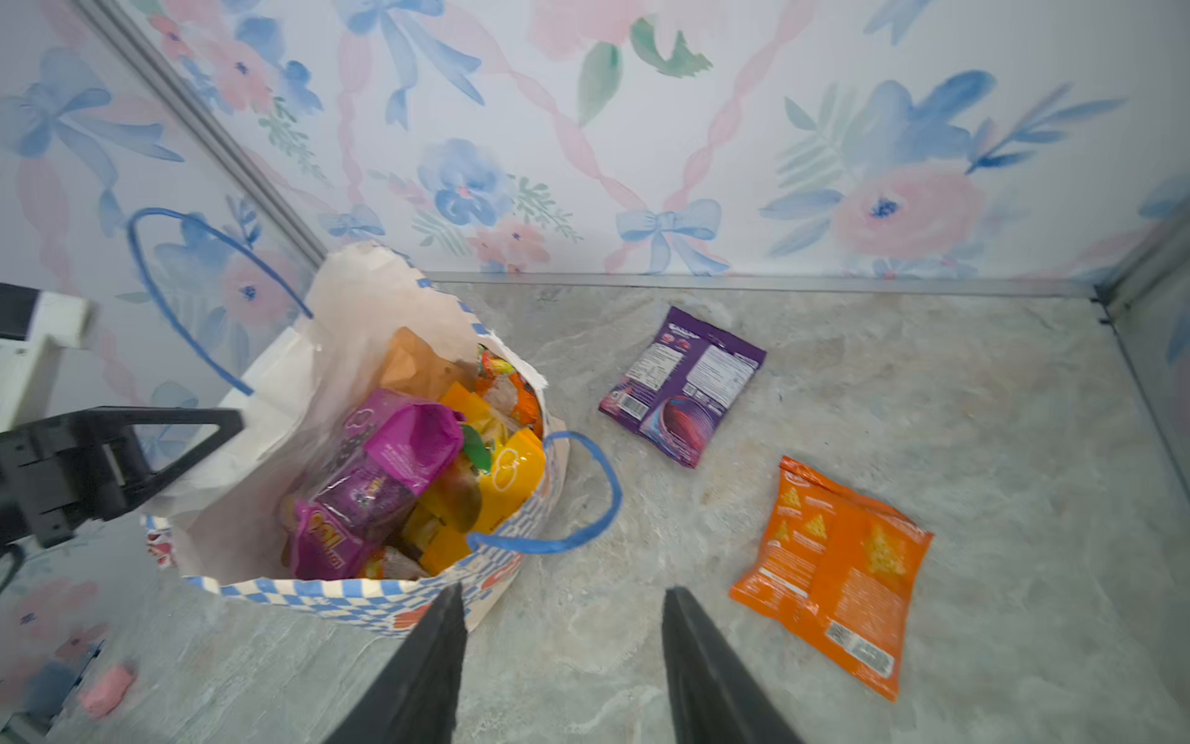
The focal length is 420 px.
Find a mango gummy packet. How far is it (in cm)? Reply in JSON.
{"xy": [832, 575], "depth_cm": 36.2}
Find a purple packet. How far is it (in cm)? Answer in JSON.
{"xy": [671, 398], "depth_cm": 49.7}
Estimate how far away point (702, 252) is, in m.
0.610
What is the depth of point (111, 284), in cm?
57.7
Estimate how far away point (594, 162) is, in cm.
54.7
